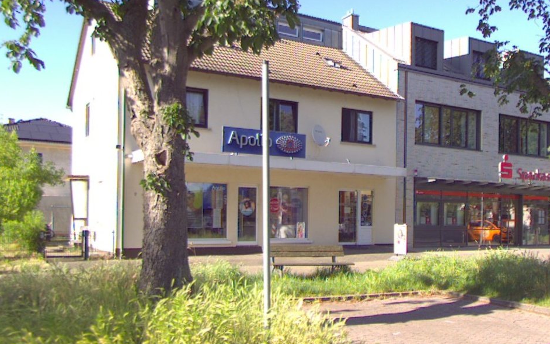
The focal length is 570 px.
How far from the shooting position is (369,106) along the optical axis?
923 inches

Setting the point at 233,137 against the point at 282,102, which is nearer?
the point at 233,137

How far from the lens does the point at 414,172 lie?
24.3m

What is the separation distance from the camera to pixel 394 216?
2380 centimetres

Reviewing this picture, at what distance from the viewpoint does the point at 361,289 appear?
35.4ft

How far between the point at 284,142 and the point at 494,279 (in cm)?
1031

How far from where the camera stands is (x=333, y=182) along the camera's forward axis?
22.5 meters

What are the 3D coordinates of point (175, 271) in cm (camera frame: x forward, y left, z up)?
(714, 121, -118)

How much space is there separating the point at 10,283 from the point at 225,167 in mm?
13376

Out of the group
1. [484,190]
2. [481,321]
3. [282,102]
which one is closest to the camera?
[481,321]

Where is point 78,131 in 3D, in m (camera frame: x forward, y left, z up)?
(24.04, 7.86, 1.53)

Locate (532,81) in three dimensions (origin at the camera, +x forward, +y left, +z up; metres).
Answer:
(11.63, -5.32, 1.80)

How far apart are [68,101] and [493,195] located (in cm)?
2260

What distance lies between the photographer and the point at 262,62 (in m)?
5.48

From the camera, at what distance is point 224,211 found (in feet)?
66.6

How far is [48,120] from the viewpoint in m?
41.1

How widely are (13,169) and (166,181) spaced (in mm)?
22755

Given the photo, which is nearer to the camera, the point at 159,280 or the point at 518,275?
the point at 159,280

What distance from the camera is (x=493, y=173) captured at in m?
26.8

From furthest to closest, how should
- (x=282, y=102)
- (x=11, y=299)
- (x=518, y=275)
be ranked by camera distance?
(x=282, y=102), (x=518, y=275), (x=11, y=299)

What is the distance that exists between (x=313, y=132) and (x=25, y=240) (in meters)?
10.3

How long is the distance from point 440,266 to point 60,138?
3028 centimetres

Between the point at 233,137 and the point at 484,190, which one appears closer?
the point at 233,137
